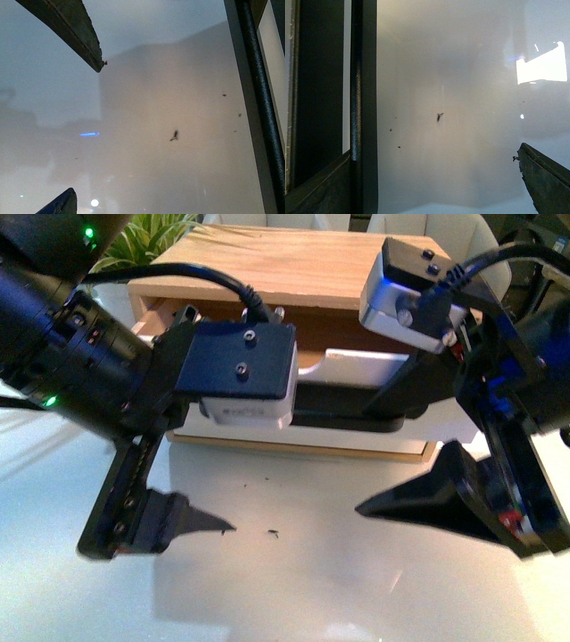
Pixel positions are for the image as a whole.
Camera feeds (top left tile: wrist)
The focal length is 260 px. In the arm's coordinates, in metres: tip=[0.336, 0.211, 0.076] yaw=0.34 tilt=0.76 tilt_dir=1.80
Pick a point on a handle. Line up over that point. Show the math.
Handle: at (263, 114)
Going straight down, the gripper lands at: (149, 200)
Offset right in the picture ≈ 0.030 m
Offset up in the picture ≈ 0.033 m
Picture right, in the arm's axes = (cos(yaw), sin(yaw)) = (cos(0.34), sin(0.34)) = (0.943, 0.333)
Picture up, in the arm's axes = (-sin(yaw), cos(yaw)) = (-0.333, 0.943)
Move = offset right · picture right + offset up · picture up = 0.030 · (0.943, 0.333) + 0.033 · (-0.333, 0.943) = (0.017, 0.041) m
Goal = tip + move = (0.336, 0.211) + (0.017, 0.041) = (0.353, 0.252) m
Distance to move = √(0.017² + 0.041²) = 0.044 m
Already lined up (within 0.02 m)? 0.044 ≥ 0.02, so no
